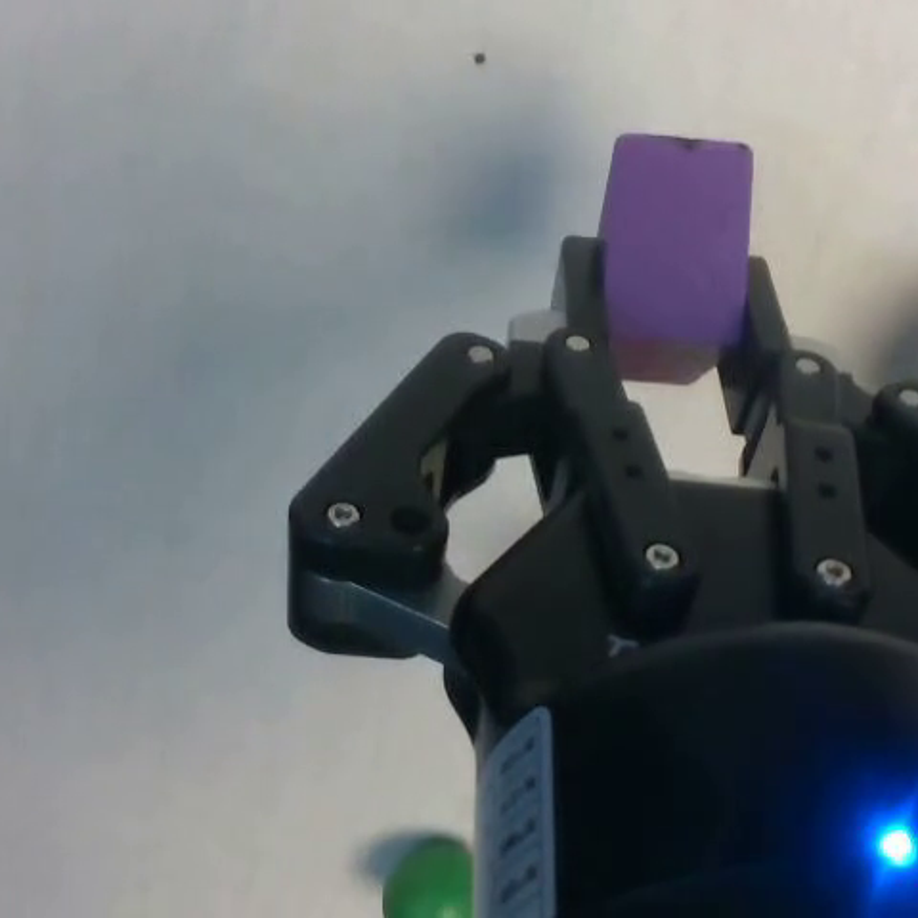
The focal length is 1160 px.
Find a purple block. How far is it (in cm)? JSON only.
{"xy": [677, 196], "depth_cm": 20.8}
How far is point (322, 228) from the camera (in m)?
0.32
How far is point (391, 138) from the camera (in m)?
0.30
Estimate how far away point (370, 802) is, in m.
0.46
